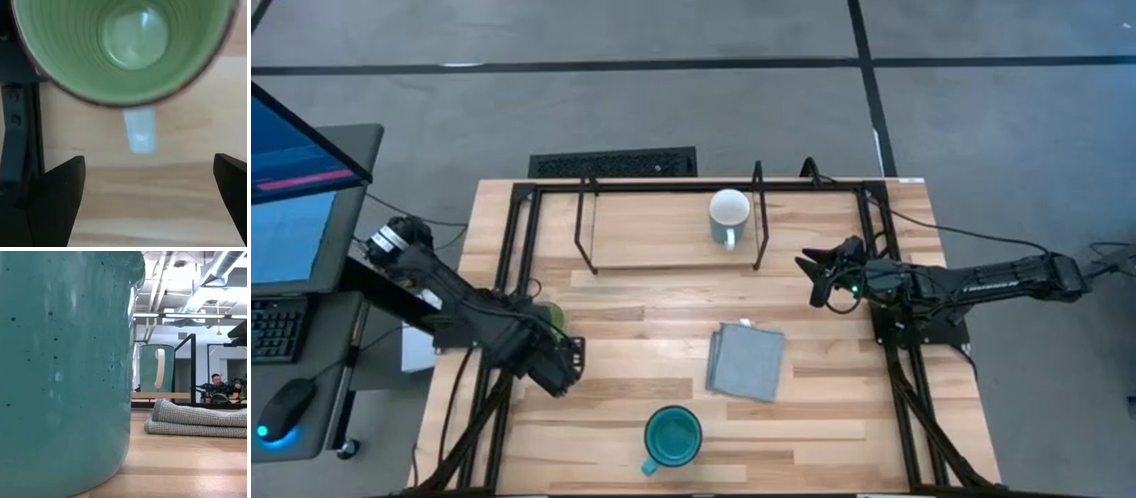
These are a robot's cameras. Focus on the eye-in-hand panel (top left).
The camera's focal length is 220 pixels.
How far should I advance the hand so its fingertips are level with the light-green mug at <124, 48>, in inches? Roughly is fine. 4 in
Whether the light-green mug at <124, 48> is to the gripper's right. no
